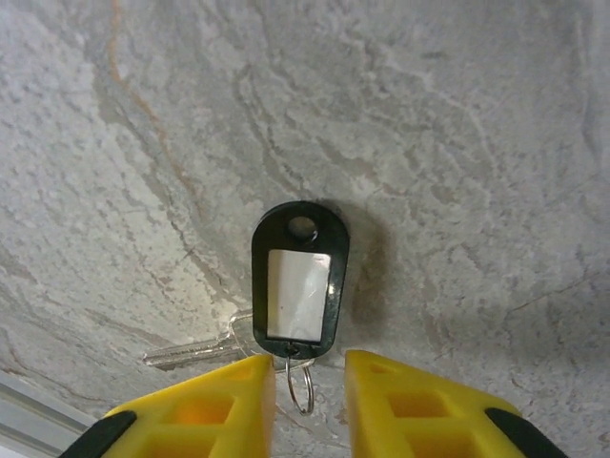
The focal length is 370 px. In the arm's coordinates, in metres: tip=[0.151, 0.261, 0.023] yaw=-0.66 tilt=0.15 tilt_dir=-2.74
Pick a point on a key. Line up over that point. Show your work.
Key: at (199, 353)
Going straight down, the gripper lands at: (312, 343)
Error right in the picture ≈ -0.034 m
Error up in the picture ≈ -0.011 m
Picture right, in the arm's axes = (cos(yaw), sin(yaw)) = (cos(-0.66), sin(-0.66)) = (0.790, -0.613)
Picture up, in the arm's axes = (-sin(yaw), cos(yaw)) = (0.613, 0.790)
Move = error right × picture right + error up × picture up = -0.034 × (0.790, -0.613) + (-0.011) × (0.613, 0.790) = (-0.034, 0.012) m
New position = tip + move = (0.151, 0.261) + (-0.034, 0.012) = (0.117, 0.273) m
Length of the move = √((-0.034)² + 0.012²) = 0.036 m
Already lined up (within 0.02 m)? 0.036 ≥ 0.02, so no
